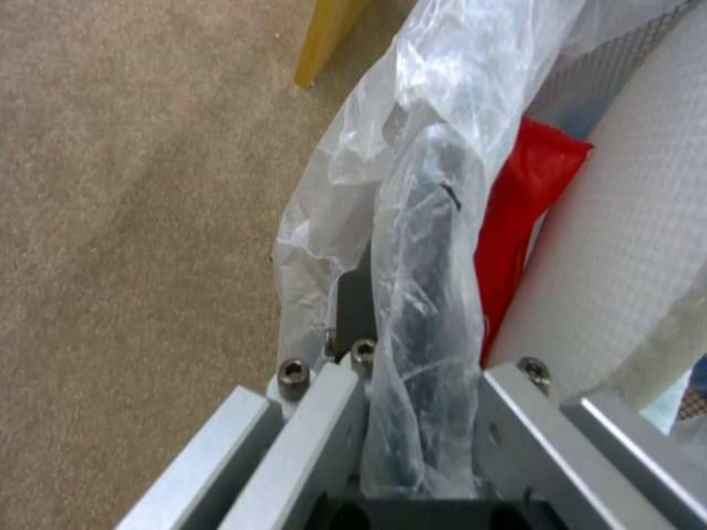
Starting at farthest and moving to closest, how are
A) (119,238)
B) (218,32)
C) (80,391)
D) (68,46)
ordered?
(218,32) > (68,46) > (119,238) > (80,391)

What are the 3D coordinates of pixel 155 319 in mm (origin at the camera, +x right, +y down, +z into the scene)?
(-207, 41, 374)

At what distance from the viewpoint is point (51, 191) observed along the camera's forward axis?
0.38 meters

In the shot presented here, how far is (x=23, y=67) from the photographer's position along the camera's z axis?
1.342ft

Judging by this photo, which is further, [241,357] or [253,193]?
[253,193]

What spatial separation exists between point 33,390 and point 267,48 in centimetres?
45.4

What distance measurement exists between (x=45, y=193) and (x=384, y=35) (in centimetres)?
60.3

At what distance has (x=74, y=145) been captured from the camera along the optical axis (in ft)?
1.32

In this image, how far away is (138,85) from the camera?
1.510 ft

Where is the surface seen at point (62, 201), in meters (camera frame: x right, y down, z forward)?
(-0.307, -0.053, 0.377)

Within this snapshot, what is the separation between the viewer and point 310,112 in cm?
56.7

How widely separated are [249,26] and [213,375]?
425mm

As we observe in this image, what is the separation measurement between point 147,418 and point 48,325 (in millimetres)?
112

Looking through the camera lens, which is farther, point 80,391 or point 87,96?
point 87,96

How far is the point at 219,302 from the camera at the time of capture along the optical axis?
0.41 meters

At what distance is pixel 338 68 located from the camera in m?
0.63

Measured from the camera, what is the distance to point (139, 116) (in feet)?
1.46
